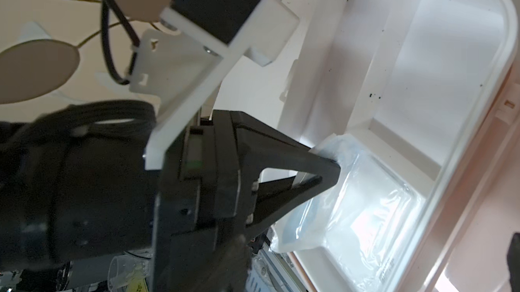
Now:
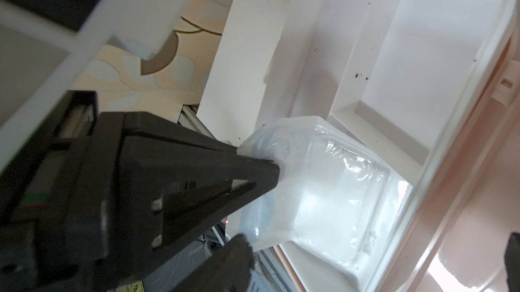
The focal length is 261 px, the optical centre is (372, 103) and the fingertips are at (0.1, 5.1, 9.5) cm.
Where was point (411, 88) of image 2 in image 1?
[421, 106]
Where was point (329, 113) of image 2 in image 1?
[345, 130]
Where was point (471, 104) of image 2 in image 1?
[478, 123]
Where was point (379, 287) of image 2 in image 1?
out of view
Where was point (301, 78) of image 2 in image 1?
[315, 97]
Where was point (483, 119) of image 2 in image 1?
[488, 136]
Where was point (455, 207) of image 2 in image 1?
[462, 221]
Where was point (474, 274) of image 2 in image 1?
[477, 289]
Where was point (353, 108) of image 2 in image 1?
[366, 125]
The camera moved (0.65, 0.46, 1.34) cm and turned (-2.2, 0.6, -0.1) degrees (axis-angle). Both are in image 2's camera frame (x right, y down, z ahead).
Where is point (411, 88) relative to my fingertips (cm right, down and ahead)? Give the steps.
Match in image 1: (421, 106)
Lens distortion: small
With the camera's turn undone = (421, 106) rotated by (2.2, -0.6, 0.1) degrees = (418, 96)
Disparity in y = 96 - 88 = 8 px, too small to triangulate
Depth by eye ≈ 16.9 cm
Right of the camera = (x - centre x) · depth / focal length = (411 - 372) · 16.9 / 261 = 2.5 cm
Down from the camera = (y - centre y) · depth / focal length = (88 - 103) · 16.9 / 261 = -1.0 cm
From the fingertips = (right, down, depth) - fingertips = (2.5, -1.0, 16.9) - (0.1, 5.1, 9.5) = (2.4, -6.1, 7.4) cm
Is that point where the fingertips would close? no
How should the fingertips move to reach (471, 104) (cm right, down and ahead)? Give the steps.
Match in image 1: (478, 123)
Lens distortion: small
With the camera's turn undone = (478, 123) rotated by (2.2, -0.6, 0.1) degrees = (475, 113)
Disparity in y = 113 - 104 = 9 px, too small to triangulate
Depth by eye ≈ 11.4 cm
Right of the camera = (x - centre x) · depth / focal length = (471 - 372) · 11.4 / 261 = 4.3 cm
Down from the camera = (y - centre y) · depth / focal length = (104 - 103) · 11.4 / 261 = 0.0 cm
From the fingertips = (right, down, depth) - fingertips = (4.3, 0.0, 11.4) - (0.1, 5.1, 9.5) = (4.2, -5.1, 1.9) cm
Is that point where the fingertips would close? no
